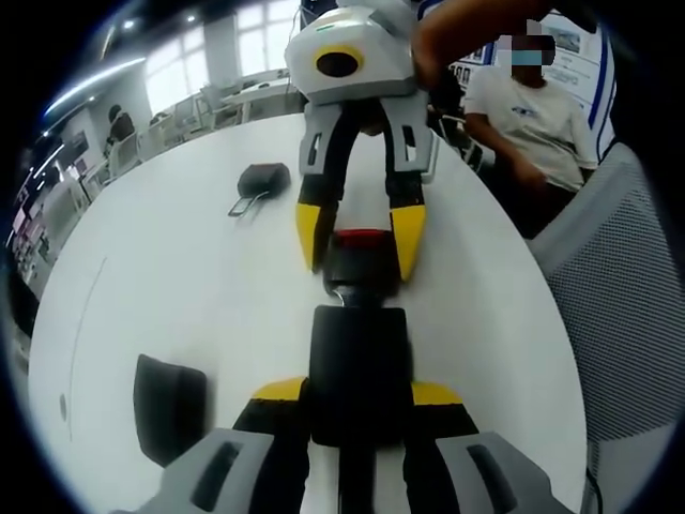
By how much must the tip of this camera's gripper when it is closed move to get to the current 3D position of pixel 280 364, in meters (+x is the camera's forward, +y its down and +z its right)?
(0.012, -0.003, -0.048)

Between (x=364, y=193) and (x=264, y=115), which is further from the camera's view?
(x=264, y=115)

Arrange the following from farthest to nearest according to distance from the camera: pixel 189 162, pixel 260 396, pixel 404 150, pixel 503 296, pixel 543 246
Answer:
pixel 189 162
pixel 543 246
pixel 503 296
pixel 404 150
pixel 260 396

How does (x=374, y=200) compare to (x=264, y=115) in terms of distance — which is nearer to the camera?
(x=374, y=200)

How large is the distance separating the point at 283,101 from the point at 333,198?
2.299 meters

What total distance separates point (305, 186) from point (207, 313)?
0.122 metres

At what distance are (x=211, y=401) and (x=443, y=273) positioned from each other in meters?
0.192

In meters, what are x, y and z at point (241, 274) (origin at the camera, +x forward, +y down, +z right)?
(0.167, 0.000, -0.090)

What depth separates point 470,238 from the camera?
19.2cm

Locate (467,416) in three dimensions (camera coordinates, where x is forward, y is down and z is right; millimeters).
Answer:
(67, 55, 45)

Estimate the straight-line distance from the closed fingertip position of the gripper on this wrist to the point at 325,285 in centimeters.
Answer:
6.5

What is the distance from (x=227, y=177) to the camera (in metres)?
0.266

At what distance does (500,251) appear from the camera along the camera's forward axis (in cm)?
18.3

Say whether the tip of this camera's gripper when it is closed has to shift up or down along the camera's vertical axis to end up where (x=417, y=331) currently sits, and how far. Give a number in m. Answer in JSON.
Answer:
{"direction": "up", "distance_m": 0.021}

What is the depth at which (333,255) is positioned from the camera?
14.8 centimetres

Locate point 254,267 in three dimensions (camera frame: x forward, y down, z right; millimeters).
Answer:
(172, -6, -80)

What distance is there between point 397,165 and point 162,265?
23.9 centimetres

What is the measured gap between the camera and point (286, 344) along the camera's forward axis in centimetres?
13.5

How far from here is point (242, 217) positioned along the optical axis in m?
0.209

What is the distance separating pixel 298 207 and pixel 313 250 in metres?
0.034

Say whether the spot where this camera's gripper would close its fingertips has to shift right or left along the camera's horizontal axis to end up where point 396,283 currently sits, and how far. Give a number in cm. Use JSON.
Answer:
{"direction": "right", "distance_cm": 2.8}

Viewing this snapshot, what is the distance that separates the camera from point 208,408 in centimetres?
10.5

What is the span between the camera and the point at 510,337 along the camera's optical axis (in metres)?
0.134

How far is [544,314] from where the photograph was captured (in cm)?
14.3

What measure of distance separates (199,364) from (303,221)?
0.129 meters

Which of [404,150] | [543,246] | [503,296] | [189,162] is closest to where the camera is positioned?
[404,150]

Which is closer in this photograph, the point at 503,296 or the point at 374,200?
the point at 503,296
